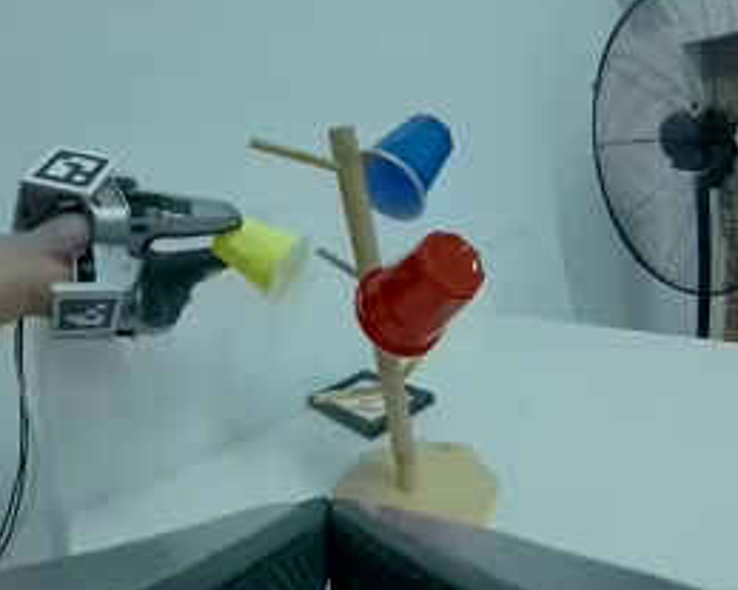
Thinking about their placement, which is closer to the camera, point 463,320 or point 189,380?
point 189,380

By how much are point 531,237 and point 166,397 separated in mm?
812

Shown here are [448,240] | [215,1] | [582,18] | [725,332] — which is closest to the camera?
[448,240]

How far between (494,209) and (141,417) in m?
0.741

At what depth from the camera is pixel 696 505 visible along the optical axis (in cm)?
29.2

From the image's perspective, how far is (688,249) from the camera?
3.403 ft

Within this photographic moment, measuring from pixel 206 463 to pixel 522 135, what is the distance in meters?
0.903

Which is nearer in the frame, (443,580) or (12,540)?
(443,580)

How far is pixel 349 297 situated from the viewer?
0.660 metres

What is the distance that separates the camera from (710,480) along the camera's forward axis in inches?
12.28

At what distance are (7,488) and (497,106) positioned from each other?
1.054m

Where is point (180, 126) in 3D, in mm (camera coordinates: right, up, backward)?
(-236, 215, -493)

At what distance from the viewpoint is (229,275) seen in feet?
1.789

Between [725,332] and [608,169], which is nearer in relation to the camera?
[608,169]

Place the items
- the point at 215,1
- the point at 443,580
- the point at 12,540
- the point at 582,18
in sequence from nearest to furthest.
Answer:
the point at 443,580 → the point at 12,540 → the point at 215,1 → the point at 582,18

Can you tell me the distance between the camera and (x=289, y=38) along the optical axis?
0.574 m

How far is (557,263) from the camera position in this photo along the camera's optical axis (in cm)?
102.0

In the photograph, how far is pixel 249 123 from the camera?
54.8cm

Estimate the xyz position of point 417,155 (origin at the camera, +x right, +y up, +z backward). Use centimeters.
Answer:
(4.0, 11.3, -33.8)

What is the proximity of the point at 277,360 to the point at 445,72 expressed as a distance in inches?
24.21

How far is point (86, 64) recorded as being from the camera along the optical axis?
1.361 feet

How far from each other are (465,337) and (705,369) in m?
0.393

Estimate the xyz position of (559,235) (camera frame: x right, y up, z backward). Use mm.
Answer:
(476, 149, -1027)
